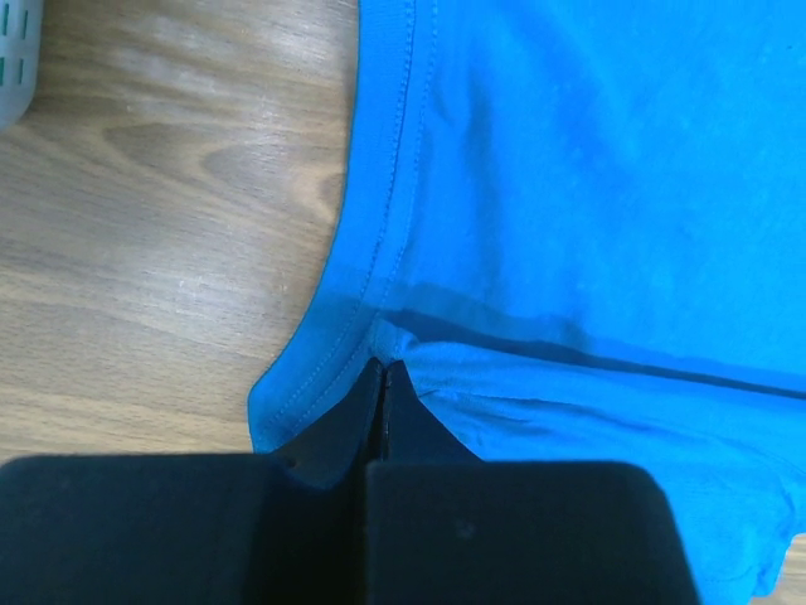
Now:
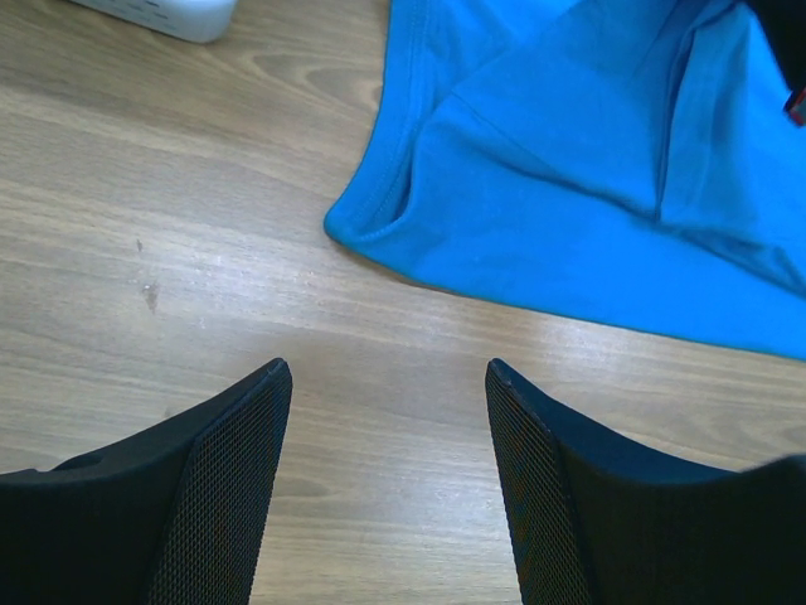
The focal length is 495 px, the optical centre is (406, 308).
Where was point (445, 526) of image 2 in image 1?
out of view
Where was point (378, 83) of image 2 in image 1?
[332, 170]
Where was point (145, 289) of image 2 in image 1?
out of view
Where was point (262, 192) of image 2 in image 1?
[145, 351]
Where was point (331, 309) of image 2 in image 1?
hidden
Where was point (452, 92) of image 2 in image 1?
[463, 184]
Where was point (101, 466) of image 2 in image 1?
on the gripper
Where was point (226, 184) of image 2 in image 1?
[88, 342]
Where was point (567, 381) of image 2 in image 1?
hidden
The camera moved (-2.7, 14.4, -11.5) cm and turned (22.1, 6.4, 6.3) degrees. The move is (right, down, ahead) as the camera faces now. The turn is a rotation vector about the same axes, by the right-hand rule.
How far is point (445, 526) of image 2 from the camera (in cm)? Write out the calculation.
Match in image 1: out of view, so can't triangulate
Estimated depth ≈ 26.7 cm
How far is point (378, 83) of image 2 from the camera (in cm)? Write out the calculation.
Match in image 1: (332, 170)
Lens distortion: small
Corrected for the turn = (332, 170) rotated by (-22.1, -6.4, -6.3) degrees = (272, 375)
Disparity in y = 375 − 83 = 292 px
Pixels from centre = 375 − 308 = 67 px
Depth = (focal length × move down − pixels from centre × move ahead) / disparity = (495 × 14.4 − 67 × (-11.5)) / 292 = (7128 − (-770.5)) / 292 = 7898.5 / 292 = 27.0 cm
